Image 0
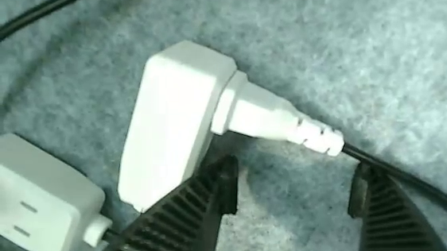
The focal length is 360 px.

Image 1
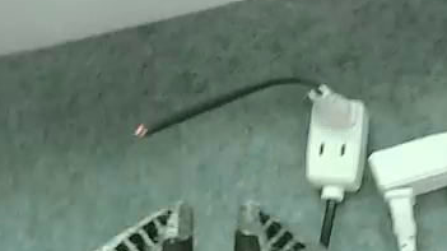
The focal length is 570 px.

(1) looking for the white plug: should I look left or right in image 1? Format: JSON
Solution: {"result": "right"}
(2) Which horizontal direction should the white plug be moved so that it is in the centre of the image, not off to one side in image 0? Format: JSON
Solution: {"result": "right"}
